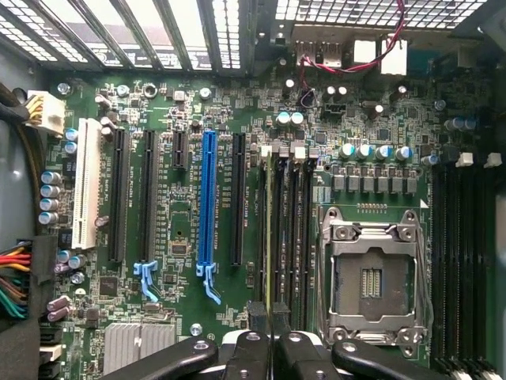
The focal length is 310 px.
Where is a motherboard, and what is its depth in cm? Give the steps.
Location: (206, 198)
Edge pixels: (44, 227), (434, 211)
Size in the image = √((434 − 44)² + (227 − 211)²) = 390 px
Actual size ≈ 27.8 cm
Depth = focal length × actual size ÷ size in the image = 310 × 27.8 ÷ 390 = 22.1 cm
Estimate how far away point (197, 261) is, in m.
0.218
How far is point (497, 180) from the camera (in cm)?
22.4
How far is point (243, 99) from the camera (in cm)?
22.5
